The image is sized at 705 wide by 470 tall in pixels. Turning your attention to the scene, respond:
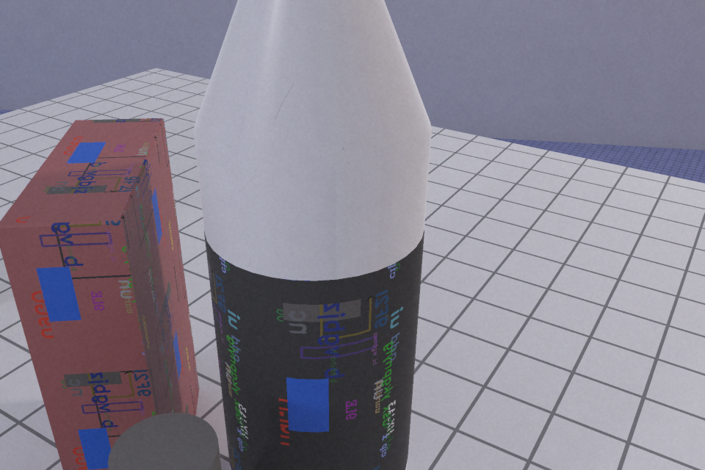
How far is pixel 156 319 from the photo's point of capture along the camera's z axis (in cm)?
26.1

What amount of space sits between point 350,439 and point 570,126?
10.314 feet

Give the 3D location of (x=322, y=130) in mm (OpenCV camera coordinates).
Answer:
(-8, -29, 182)

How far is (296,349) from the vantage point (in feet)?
0.70

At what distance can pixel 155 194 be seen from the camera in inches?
10.64

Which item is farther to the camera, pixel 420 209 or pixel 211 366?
pixel 211 366

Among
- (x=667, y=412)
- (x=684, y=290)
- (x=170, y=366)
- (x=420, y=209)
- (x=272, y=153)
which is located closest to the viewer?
(x=272, y=153)

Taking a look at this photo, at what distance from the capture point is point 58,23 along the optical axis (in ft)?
10.62

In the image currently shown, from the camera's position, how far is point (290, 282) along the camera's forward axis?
0.661 feet

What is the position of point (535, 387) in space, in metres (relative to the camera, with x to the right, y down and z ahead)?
(0.104, 0.087, 0.381)

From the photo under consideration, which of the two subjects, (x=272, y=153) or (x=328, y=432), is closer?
(x=272, y=153)

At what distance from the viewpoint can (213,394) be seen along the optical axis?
1.222 ft

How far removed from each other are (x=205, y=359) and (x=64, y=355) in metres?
0.17

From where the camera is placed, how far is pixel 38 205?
0.22m

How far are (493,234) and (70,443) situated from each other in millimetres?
367

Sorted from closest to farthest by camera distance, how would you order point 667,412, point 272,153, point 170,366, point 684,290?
point 272,153
point 170,366
point 667,412
point 684,290

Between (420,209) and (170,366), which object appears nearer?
(420,209)

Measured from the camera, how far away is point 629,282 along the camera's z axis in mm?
478

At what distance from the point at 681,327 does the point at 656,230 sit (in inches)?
5.34

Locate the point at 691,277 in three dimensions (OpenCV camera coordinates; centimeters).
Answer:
(24.6, 3.1, 48.5)

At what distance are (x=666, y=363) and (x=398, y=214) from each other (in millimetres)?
276

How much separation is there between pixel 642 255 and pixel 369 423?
35.2 centimetres

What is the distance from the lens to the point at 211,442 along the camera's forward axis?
0.626 ft
